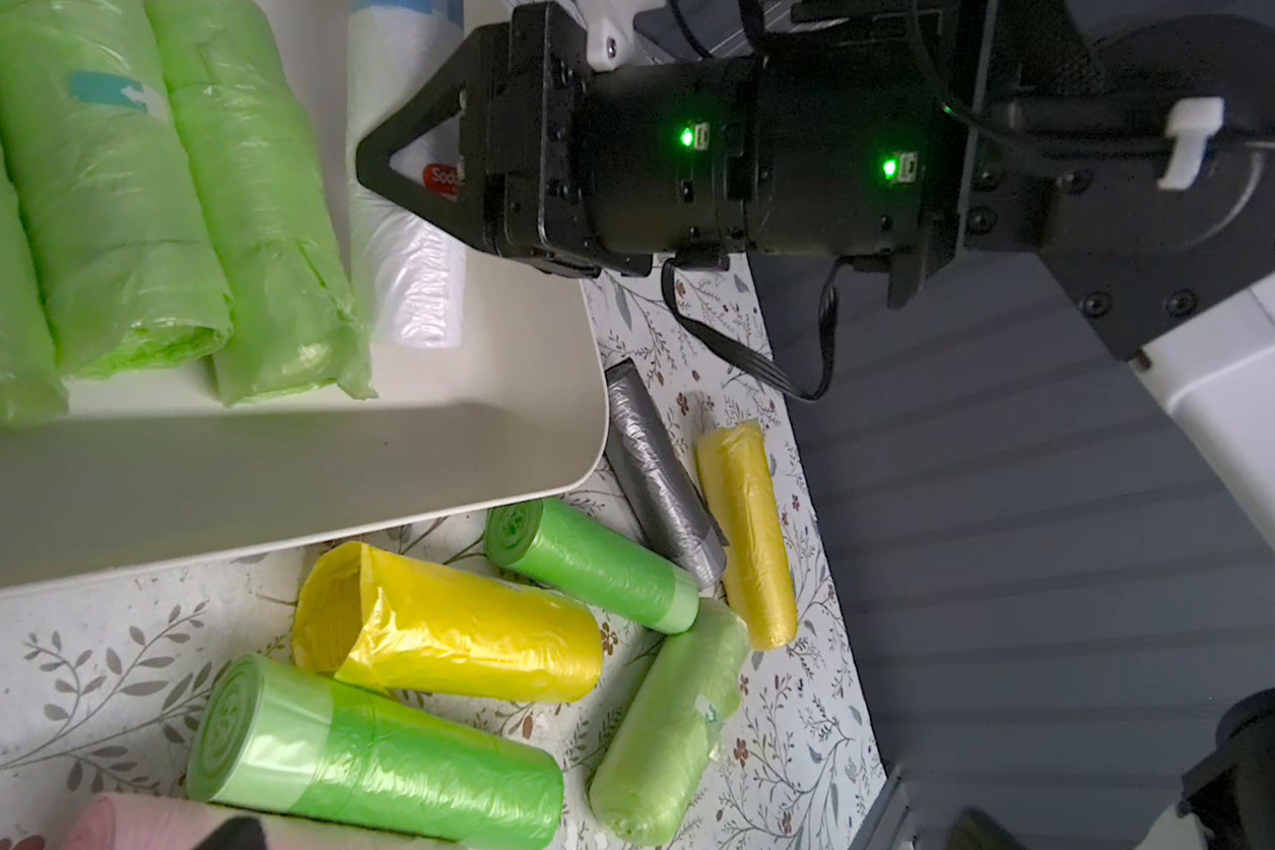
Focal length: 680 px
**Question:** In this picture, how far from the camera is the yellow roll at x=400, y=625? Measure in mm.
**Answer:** roughly 250 millimetres

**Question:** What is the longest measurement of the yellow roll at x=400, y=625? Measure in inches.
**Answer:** roughly 5.6 inches

